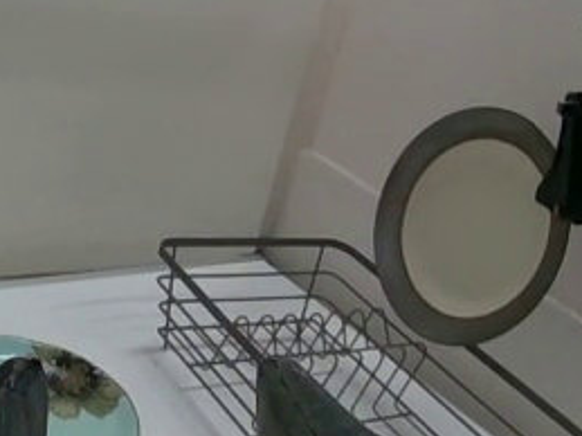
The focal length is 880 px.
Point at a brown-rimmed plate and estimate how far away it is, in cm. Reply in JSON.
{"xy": [473, 223], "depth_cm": 79.6}
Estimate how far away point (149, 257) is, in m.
1.098
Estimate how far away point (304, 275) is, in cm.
116.5
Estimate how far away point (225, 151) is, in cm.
108.9
